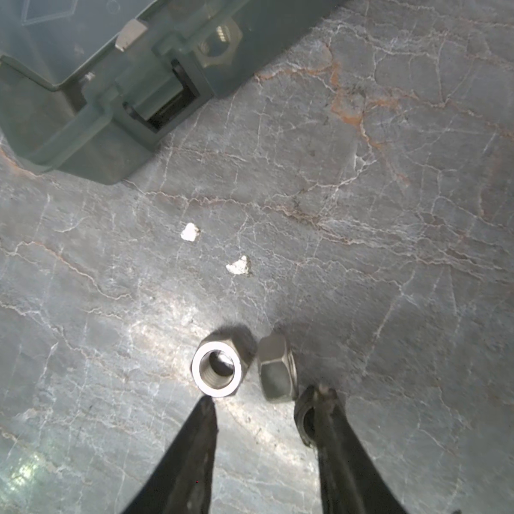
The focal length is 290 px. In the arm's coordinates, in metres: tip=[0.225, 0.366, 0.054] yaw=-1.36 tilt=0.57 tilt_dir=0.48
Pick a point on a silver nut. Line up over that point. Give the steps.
Silver nut: pixel (277, 368)
Where the gripper would land: (269, 387)
Gap right in the image ~ 0.004 m
Gap up in the image ~ 0.007 m
Image right, in the arm's axes = (cos(yaw), sin(yaw)) = (cos(-1.36), sin(-1.36)) = (0.209, -0.978)
Image up, in the arm's axes = (-sin(yaw), cos(yaw)) = (0.978, 0.209)
Move = gap right * image right + gap up * image up = 0.004 * (0.209, -0.978) + 0.007 * (0.978, 0.209) = (0.008, -0.002) m
New position = tip + move = (0.225, 0.366) + (0.008, -0.002) = (0.233, 0.364) m
Distance to move = sqrt(0.008**2 + (-0.002)**2) = 0.008 m
Lined up before the move (within 0.02 m)? 0.008 < 0.02, so yes
